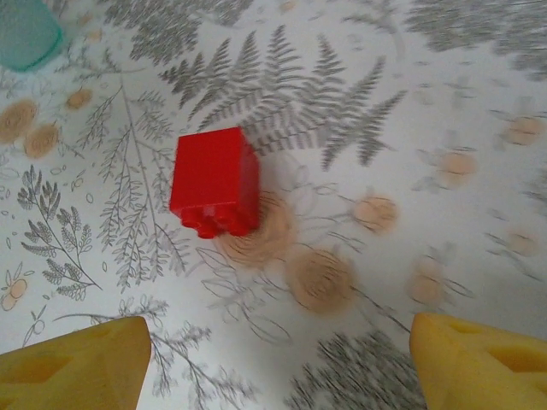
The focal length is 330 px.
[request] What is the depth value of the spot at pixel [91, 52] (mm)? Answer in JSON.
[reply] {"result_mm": 260}
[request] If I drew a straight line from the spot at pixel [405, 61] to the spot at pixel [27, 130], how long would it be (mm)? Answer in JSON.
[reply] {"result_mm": 260}
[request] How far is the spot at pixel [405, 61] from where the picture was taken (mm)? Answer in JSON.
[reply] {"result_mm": 184}
